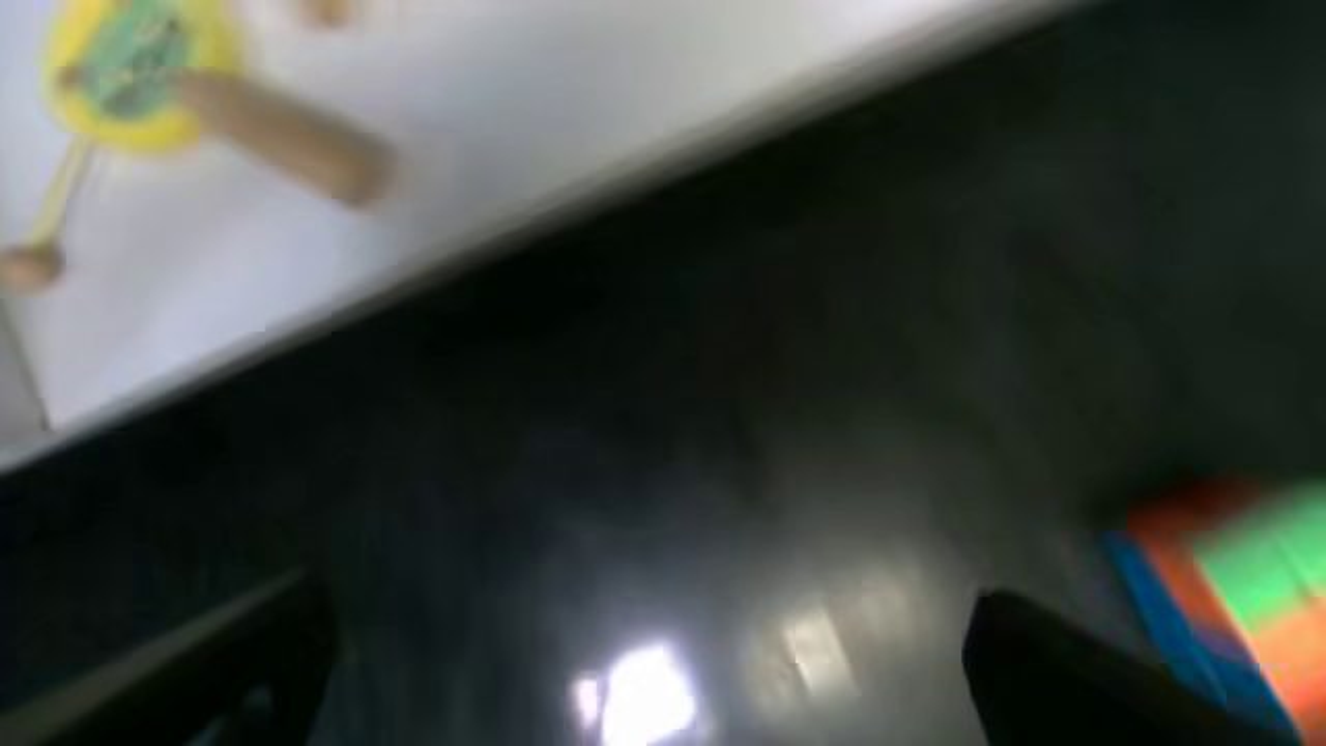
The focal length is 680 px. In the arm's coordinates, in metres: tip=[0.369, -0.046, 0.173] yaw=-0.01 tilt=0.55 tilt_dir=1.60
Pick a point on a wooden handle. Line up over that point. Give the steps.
Wooden handle: at (305, 144)
Going straight down, the gripper lands at: (674, 482)
Offset right in the image ≈ -0.098 m
Offset up in the image ≈ 0.094 m
Image right, in the arm's axes = (cos(yaw), sin(yaw)) = (cos(-0.01), sin(-0.01)) = (1.000, -0.010)
Image up, in the arm's axes = (-sin(yaw), cos(yaw)) = (0.010, 1.000)
Move = offset right * image right + offset up * image up = -0.098 * (1.000, -0.010) + 0.094 * (0.010, 1.000) = (-0.097, 0.095) m
Target = tip + move = (0.369, -0.046) + (-0.097, 0.095) = (0.272, 0.049) m
Length of the move = sqrt((-0.097)^2 + 0.095^2) = 0.136 m
Lined up to begin with (within 0.02 m)? 0.136 >= 0.02, so no
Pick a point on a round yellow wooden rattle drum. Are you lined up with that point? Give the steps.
Round yellow wooden rattle drum: at (150, 90)
Going straight down, the gripper lands at: (674, 482)
Offset right in the image ≈ -0.148 m
Offset up in the image ≈ 0.113 m
Image right, in the arm's axes = (cos(yaw), sin(yaw)) = (cos(-0.01), sin(-0.01)) = (1.000, -0.010)
Image up, in the arm's axes = (-sin(yaw), cos(yaw)) = (0.010, 1.000)
Move = offset right * image right + offset up * image up = -0.148 * (1.000, -0.010) + 0.113 * (0.010, 1.000) = (-0.147, 0.114) m
Target = tip + move = (0.369, -0.046) + (-0.147, 0.114) = (0.222, 0.068) m
Length of the move = sqrt((-0.147)^2 + 0.114^2) = 0.186 m
Lined up (within 0.02 m)? 0.186 >= 0.02, so no
